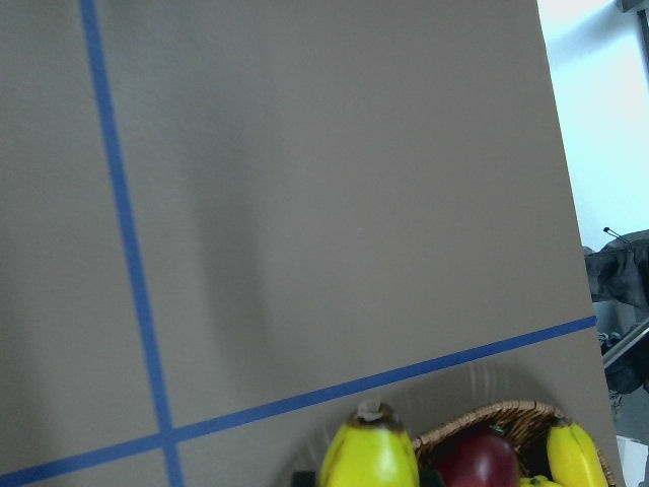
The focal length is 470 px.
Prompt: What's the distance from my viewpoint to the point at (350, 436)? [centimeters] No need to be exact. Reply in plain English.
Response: The estimated depth of the point at (350, 436) from the camera is 16 cm.

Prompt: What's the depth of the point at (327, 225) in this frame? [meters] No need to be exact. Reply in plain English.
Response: Along the camera's viewing axis, the point at (327, 225) is 0.38 m out.

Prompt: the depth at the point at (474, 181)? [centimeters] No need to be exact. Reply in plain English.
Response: The distance from the camera to the point at (474, 181) is 42 cm.

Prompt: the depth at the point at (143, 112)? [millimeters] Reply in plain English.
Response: The distance between the lens and the point at (143, 112) is 337 mm.

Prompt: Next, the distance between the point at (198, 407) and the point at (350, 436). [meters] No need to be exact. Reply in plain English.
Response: The distance separating the point at (198, 407) and the point at (350, 436) is roughly 0.21 m.

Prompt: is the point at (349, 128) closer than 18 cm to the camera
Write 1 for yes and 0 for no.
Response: 0

